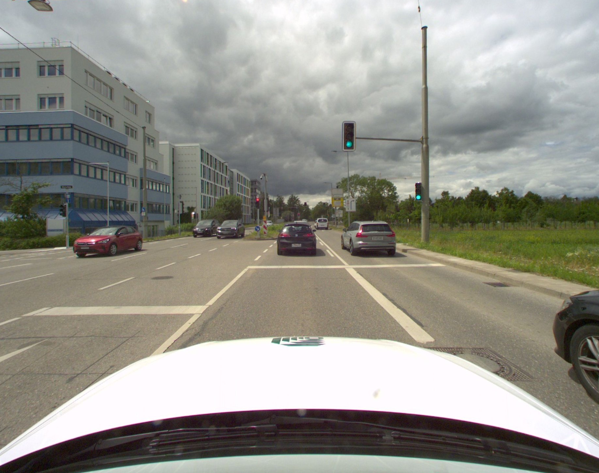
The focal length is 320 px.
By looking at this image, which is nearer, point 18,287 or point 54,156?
point 18,287

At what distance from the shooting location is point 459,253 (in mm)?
11648

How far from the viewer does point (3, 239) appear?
76.9 ft

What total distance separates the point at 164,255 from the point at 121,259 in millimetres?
1774

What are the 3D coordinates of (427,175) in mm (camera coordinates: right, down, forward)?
(6232, -2987, 15496)

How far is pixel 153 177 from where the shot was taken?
165ft

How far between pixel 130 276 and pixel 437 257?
32.6 ft

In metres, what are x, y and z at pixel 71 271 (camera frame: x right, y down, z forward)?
(-7.56, 1.14, 10.49)

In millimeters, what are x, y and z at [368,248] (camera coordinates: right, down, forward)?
(2757, 461, 12837)

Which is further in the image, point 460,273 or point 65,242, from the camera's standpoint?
point 65,242

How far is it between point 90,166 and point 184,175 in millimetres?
35680

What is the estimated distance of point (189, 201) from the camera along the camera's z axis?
71.1m

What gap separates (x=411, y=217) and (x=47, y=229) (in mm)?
48997

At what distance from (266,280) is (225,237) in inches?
866

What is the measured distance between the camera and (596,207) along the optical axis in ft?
177

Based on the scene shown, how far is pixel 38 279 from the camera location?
29.6 feet

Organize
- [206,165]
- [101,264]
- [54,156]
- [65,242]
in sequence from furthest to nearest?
[206,165]
[54,156]
[65,242]
[101,264]

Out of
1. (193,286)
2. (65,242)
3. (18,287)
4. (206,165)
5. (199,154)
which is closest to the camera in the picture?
(193,286)

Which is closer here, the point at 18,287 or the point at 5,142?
the point at 18,287

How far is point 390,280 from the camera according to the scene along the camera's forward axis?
26.2ft

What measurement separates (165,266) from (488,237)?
86.8 feet

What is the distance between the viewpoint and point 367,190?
7409cm

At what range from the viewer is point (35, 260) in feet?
47.6
